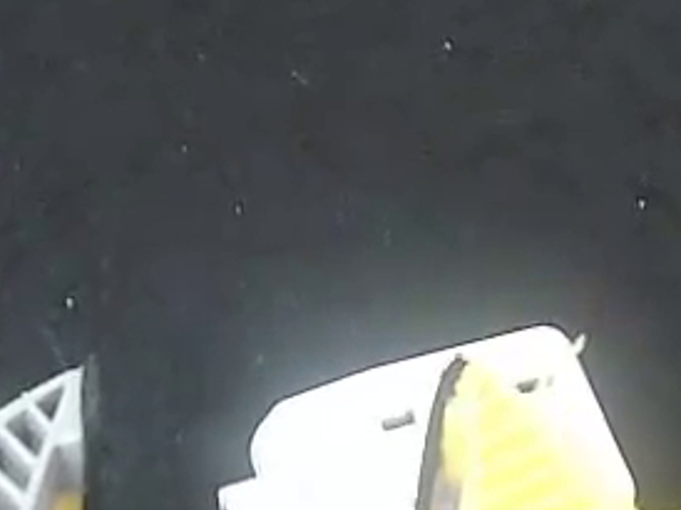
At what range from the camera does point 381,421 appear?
0.160 metres

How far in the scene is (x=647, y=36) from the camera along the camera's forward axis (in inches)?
8.99

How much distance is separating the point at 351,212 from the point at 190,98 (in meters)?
0.035

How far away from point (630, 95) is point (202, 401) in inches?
4.04

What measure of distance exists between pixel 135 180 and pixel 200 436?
46 mm

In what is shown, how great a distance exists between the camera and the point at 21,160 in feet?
0.613

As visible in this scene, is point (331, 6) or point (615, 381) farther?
point (331, 6)

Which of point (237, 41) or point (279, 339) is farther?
point (237, 41)

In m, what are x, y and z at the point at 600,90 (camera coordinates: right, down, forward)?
(0.049, -0.031, 0.220)

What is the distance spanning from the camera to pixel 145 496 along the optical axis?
0.168 m

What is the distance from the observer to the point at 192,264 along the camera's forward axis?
0.610 ft

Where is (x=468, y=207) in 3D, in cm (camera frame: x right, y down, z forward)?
(2.2, -0.8, 20.2)

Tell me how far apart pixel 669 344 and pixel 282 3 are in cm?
9.2

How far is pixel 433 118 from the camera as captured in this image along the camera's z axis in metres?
0.209

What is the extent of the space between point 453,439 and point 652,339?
0.095 m

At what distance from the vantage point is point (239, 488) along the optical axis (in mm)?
161

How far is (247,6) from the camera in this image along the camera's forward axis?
0.692 feet

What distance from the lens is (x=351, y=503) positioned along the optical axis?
155 millimetres

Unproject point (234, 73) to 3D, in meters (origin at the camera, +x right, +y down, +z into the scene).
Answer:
(-0.019, -0.033, 0.204)

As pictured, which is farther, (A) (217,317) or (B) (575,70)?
(B) (575,70)

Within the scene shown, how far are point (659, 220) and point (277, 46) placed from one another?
76mm
